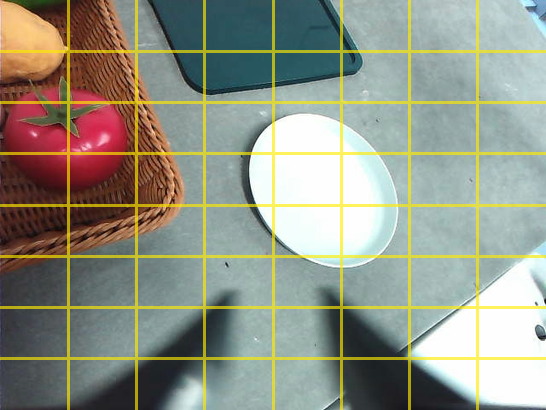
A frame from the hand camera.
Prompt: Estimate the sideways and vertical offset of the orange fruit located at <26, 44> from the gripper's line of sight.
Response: 0.201 m to the left; 0.083 m up.

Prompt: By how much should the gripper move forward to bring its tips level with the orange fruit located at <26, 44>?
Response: 0.225 m.

